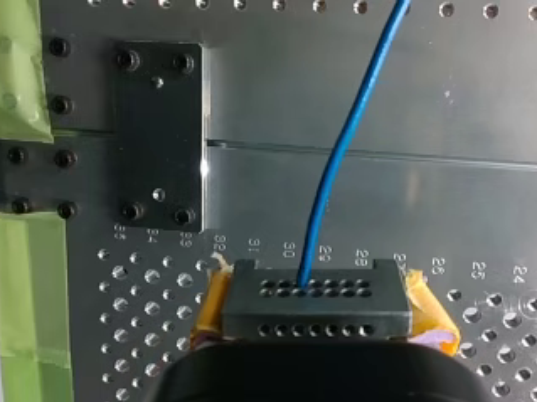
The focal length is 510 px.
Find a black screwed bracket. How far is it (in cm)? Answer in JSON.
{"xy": [157, 137], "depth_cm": 27.3}
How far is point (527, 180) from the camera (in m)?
0.249
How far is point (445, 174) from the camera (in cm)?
25.5
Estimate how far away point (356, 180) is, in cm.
26.3
